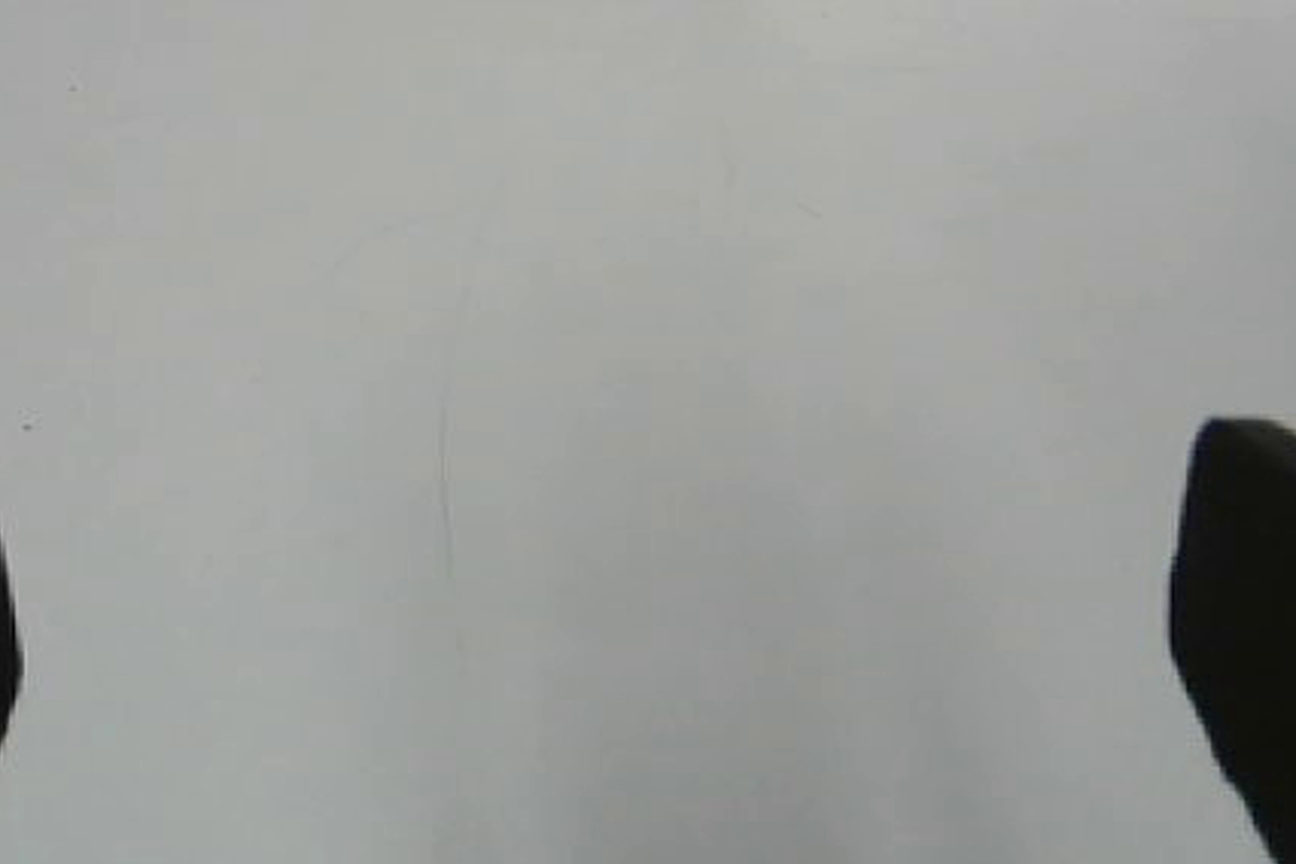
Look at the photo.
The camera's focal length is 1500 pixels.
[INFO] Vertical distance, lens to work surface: 14.0in
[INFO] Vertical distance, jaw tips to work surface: 9.5in
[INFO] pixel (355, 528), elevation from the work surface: 0.0in
